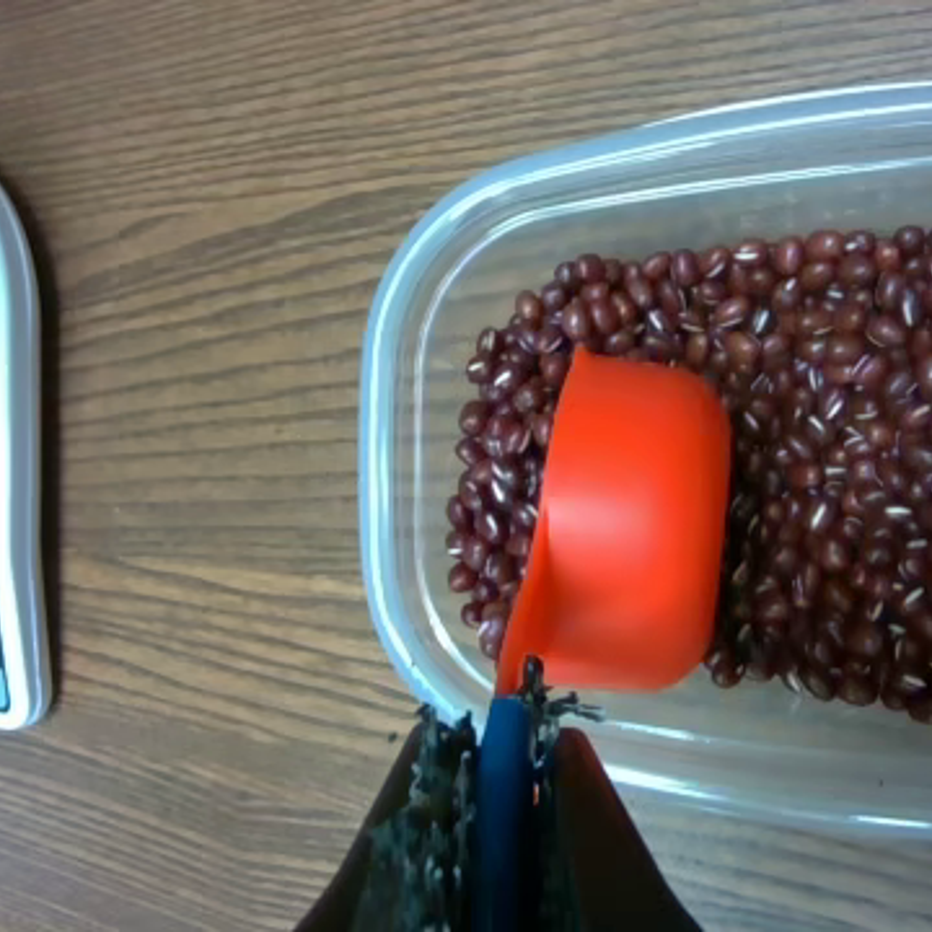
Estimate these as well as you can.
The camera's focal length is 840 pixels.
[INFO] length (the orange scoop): 5.7 cm.
